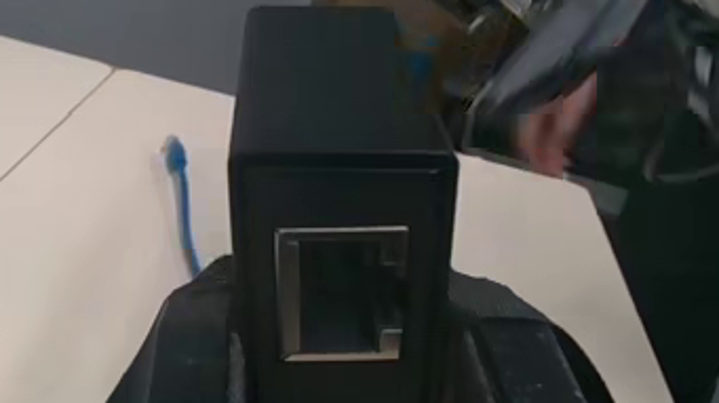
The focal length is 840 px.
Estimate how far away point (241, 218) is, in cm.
7.6
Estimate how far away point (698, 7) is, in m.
0.28
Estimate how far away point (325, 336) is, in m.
0.08
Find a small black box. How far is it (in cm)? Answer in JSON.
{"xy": [340, 163], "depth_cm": 7.4}
